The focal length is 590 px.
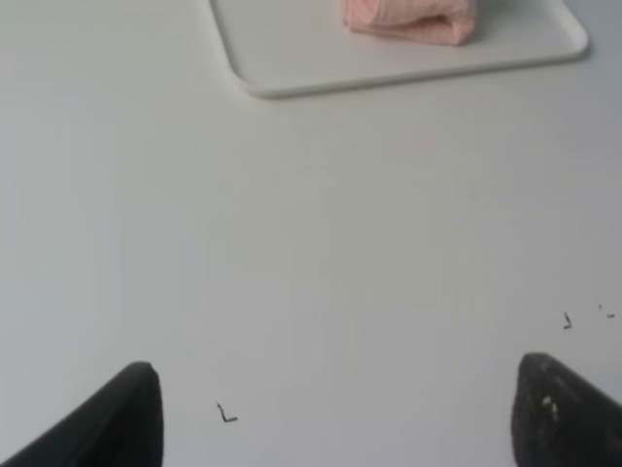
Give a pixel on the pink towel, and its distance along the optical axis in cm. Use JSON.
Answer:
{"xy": [409, 17], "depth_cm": 57.0}

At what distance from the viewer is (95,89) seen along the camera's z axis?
506 millimetres

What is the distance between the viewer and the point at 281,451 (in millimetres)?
354

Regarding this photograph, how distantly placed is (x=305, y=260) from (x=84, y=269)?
0.153 meters

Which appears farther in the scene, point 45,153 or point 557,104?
point 557,104

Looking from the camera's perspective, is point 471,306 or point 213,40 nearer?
point 471,306

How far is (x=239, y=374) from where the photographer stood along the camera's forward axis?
14.85 inches

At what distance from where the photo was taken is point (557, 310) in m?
0.443

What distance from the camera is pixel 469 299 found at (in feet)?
1.432

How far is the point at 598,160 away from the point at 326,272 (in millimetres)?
294

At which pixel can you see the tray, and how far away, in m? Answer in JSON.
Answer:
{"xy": [293, 59], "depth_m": 0.564}

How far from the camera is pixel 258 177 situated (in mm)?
476

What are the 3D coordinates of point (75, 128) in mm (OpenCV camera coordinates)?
(-188, -82, 478)

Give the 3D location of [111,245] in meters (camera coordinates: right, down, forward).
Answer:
(-0.140, 0.010, 0.418)

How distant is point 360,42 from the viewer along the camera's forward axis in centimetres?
59.3

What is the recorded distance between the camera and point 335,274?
16.99 inches

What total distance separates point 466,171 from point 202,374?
28.4cm

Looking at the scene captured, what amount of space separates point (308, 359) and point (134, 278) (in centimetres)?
13.1
